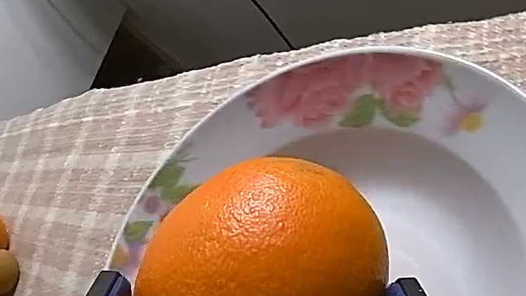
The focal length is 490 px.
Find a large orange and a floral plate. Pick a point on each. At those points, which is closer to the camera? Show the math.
Large orange: at (264, 272), depth ~ 10.1 cm
Floral plate: at (489, 204), depth ~ 12.9 cm
Depths: 10.1 < 12.9
Closer to the camera: large orange
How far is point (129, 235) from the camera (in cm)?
19.2
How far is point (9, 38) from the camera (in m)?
0.555
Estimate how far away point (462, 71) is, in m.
0.134
